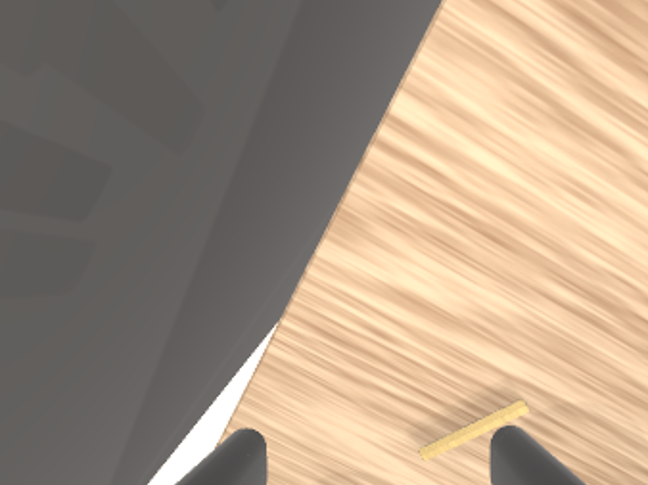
**Compute the depth of the driver bit at pixel x=474, y=430 in camera coordinates. [centimetres]**
Roughly 25.5 centimeters

**As the gripper's camera sees it, which way, up or down, to aim at the spot at x=601, y=474?**
Down

**From the jaws, how far left or right is the driver bit at pixel x=474, y=430? [centimetres]**
Right by 5.8 centimeters

**Fingertips: closer than 30 centimeters to the spot at x=576, y=351?**
Yep

**How far must the jaws travel forward to reach the level of the spot at x=601, y=474? [centimetres]**
Roughly 12.7 centimeters

